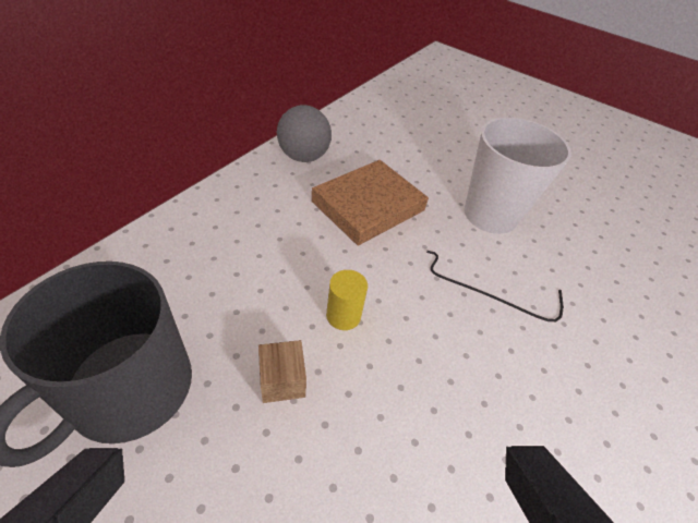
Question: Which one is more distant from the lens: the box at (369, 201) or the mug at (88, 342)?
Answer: box

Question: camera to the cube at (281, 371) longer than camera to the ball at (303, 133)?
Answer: no

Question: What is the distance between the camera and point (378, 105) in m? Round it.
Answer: 0.65

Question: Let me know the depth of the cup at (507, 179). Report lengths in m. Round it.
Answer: 0.42

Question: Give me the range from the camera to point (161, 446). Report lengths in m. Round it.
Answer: 0.30

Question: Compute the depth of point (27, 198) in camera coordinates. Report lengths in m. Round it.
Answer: 1.72

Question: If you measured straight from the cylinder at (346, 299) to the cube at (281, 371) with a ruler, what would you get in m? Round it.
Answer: 0.08

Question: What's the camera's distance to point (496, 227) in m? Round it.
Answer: 0.47

